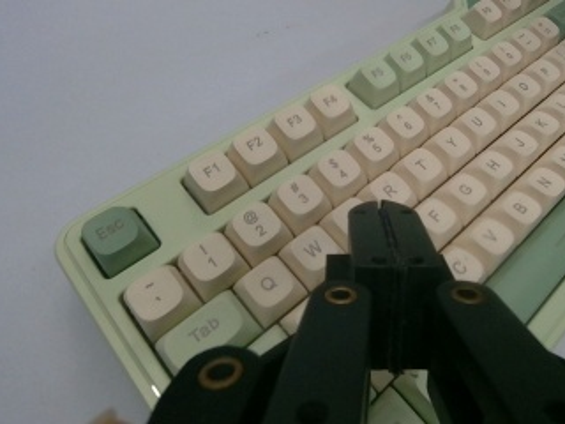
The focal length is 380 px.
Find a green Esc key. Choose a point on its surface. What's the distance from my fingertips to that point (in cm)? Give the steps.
Where the fingertips would meet: at (371, 237), depth ≈ 11.4 cm
Green Esc key: at (119, 239), depth ≈ 12.2 cm
Forward = object depth - fingertip depth = 12.2 - 11.4 = 0.8 cm
Right of the fingertips ≈ -8.0 cm
Down from the fingertips ≈ 0.1 cm
Total distance = √(forward² + right² + down²) = √(0.8² + (-8.0)² + 0.1²) = 8.0 cm
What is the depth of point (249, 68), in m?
0.228
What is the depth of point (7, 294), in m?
0.149
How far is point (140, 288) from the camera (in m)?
0.116
